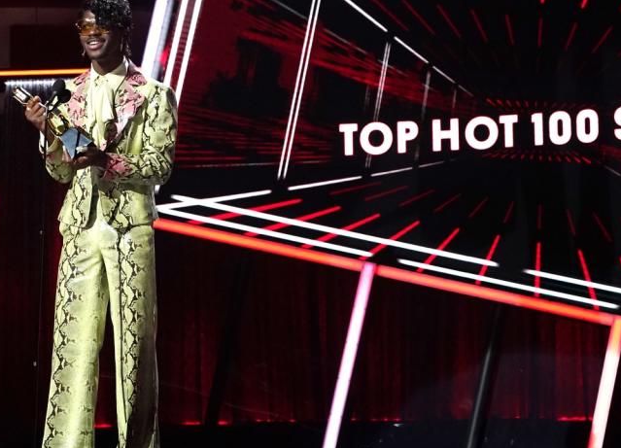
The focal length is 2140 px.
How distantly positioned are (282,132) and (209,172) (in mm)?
334

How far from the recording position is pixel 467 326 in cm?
896

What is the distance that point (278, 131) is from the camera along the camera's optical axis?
8.35 metres

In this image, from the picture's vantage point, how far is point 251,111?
8.35 meters

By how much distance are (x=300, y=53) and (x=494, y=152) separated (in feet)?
2.81

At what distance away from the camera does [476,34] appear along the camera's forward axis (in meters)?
8.48

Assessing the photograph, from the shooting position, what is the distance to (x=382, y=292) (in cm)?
905

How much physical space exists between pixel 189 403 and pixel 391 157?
1.37 m

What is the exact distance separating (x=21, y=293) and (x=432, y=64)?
1896 millimetres

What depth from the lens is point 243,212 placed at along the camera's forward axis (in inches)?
327

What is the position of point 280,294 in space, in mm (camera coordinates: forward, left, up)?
(8899, 125, -295)

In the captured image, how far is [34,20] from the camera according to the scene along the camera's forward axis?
9.11 meters

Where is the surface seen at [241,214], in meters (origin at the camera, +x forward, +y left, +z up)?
(8.30, 0.27, 0.04)

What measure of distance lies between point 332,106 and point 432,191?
52 cm

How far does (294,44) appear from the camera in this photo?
27.6ft

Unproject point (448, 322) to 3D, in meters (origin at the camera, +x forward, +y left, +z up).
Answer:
(9.06, -0.58, -0.42)

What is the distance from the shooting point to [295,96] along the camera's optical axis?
27.5 ft

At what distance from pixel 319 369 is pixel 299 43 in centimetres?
137
